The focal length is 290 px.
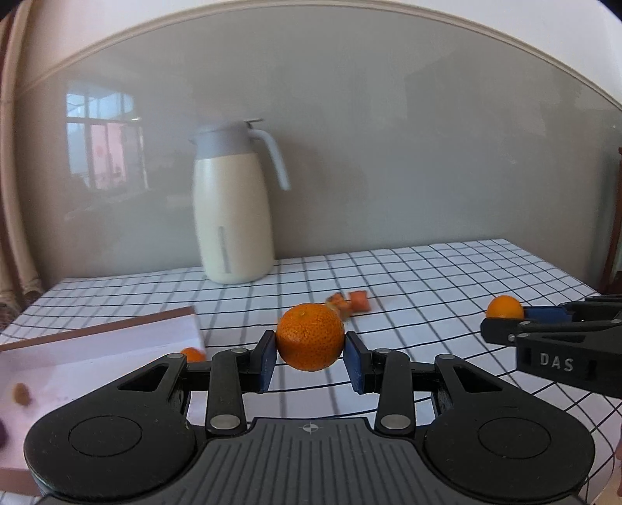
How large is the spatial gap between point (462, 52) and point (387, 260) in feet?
1.774

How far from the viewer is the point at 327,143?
538mm

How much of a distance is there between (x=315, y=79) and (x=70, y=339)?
602mm

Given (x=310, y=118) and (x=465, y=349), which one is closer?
(x=465, y=349)

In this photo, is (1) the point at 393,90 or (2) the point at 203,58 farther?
(1) the point at 393,90

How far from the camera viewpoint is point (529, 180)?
60.3 centimetres

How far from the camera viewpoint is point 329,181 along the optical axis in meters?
0.566

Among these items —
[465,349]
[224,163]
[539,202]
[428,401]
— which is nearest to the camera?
[428,401]

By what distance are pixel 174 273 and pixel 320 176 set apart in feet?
1.173

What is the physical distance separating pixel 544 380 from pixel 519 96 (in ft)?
2.317

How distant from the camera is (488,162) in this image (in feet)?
1.898

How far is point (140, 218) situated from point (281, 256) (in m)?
0.324

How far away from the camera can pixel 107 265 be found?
57.1 cm

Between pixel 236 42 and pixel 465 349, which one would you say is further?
pixel 236 42

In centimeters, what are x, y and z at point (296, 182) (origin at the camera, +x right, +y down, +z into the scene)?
(-2.9, -17.3, 56.0)

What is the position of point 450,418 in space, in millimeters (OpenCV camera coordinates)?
(34, 37, 59)

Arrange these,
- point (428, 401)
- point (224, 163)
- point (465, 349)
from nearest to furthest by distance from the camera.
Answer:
1. point (428, 401)
2. point (465, 349)
3. point (224, 163)

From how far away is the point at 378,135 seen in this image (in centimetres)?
54.0

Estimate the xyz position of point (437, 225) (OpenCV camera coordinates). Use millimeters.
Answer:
(291, -101, 625)

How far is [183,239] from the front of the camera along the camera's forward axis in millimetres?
574

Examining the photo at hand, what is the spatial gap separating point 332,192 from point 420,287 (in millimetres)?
260

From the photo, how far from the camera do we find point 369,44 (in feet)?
1.515

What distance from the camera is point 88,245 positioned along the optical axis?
54.8cm
